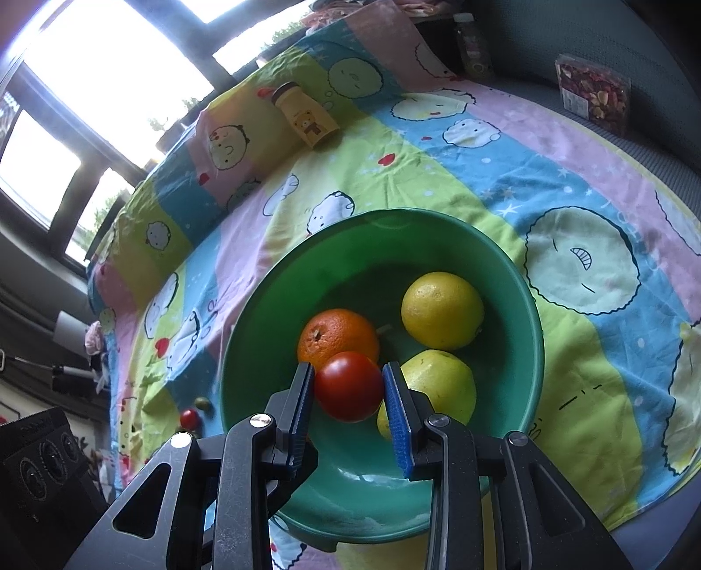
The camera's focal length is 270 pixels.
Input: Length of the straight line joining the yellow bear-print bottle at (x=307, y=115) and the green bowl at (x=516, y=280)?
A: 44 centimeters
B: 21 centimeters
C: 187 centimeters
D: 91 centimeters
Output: A: 44 centimeters
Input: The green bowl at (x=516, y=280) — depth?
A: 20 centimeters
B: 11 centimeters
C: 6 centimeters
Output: B: 11 centimeters
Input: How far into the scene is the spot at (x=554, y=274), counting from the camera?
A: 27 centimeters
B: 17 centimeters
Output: B: 17 centimeters
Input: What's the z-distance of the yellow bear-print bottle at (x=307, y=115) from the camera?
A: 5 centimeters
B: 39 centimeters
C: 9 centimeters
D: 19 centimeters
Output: B: 39 centimeters
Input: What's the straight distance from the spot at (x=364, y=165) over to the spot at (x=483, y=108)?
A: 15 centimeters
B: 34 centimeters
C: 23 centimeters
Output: C: 23 centimeters
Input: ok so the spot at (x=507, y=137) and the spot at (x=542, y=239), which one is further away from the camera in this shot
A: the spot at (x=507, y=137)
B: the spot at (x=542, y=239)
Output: A: the spot at (x=507, y=137)
